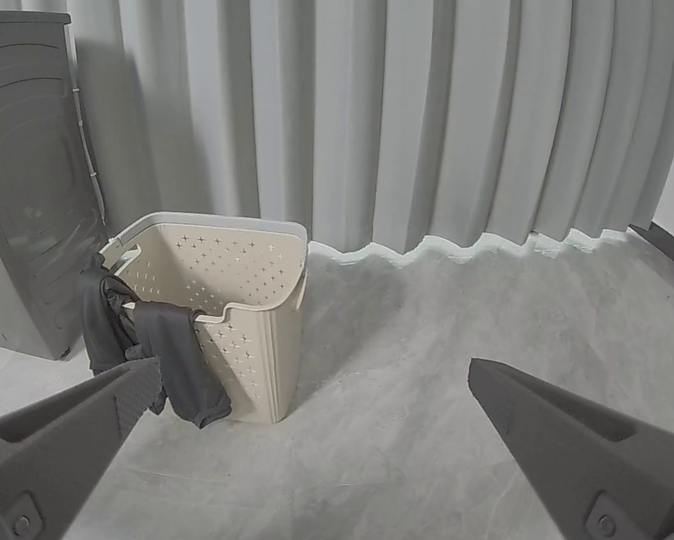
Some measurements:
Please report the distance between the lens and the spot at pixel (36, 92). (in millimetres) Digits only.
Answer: 515
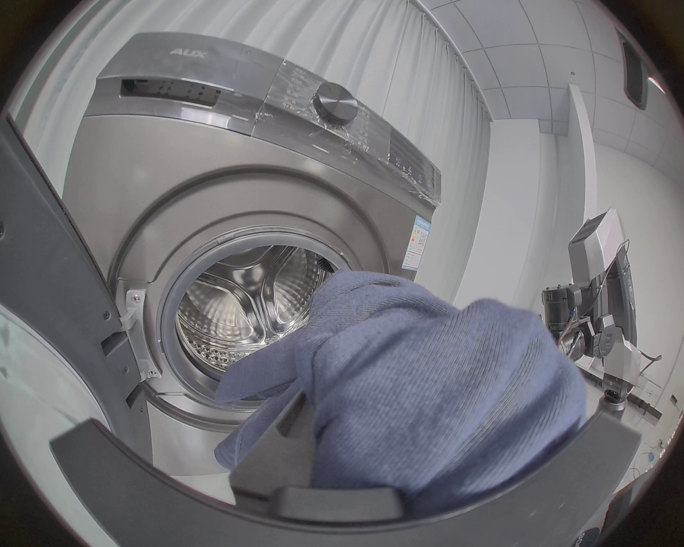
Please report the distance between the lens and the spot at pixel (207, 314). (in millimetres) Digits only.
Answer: 438
